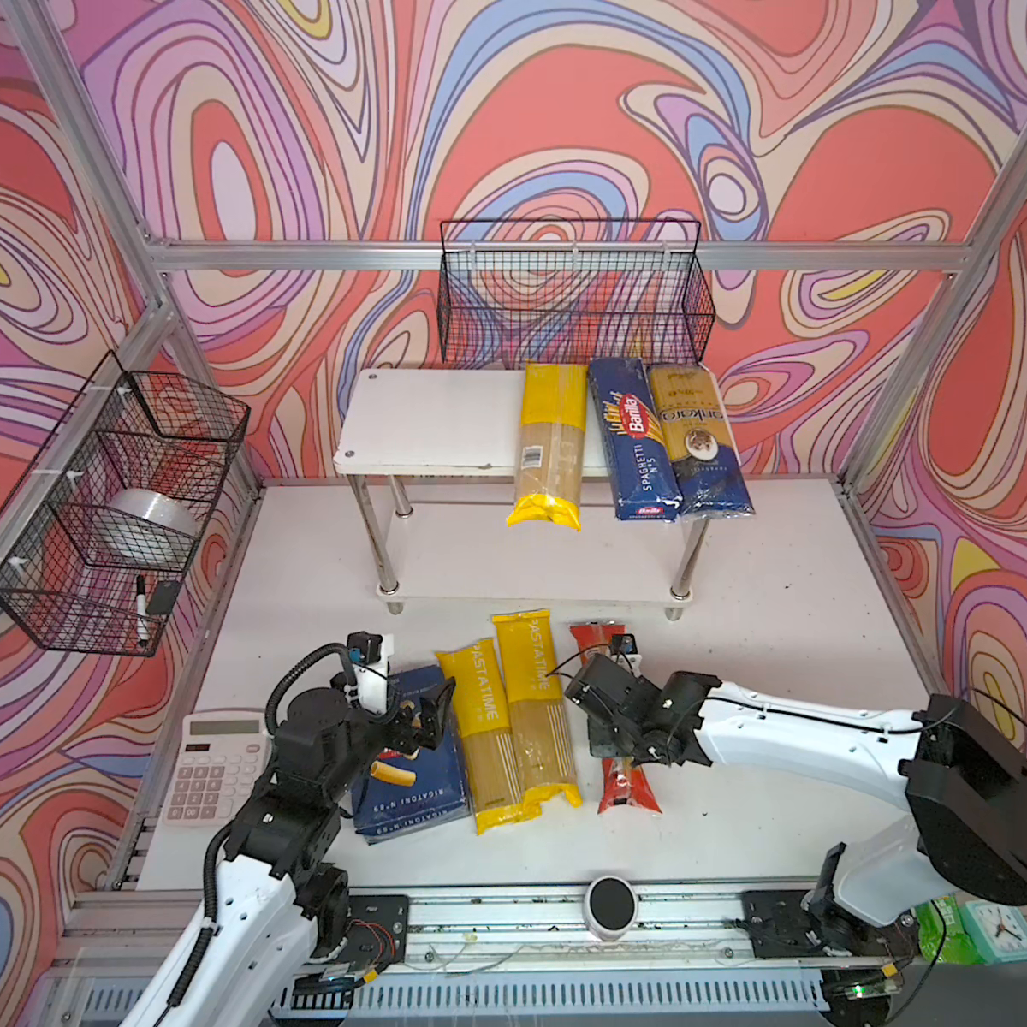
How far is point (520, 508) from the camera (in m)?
0.695
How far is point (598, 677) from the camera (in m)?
0.660
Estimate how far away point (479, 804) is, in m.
0.822
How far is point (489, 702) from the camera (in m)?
0.913
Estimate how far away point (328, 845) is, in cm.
59.9
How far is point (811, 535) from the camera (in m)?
1.170
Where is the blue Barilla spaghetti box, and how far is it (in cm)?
(646, 487), 69.0 cm
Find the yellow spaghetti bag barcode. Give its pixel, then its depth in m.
(549, 480), 0.709 m
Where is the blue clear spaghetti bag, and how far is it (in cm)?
(711, 483), 70.6 cm
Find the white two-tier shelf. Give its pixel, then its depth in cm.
(437, 531), 110.8 cm
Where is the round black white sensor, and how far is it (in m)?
(611, 902), 0.724 m
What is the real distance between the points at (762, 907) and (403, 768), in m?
0.472
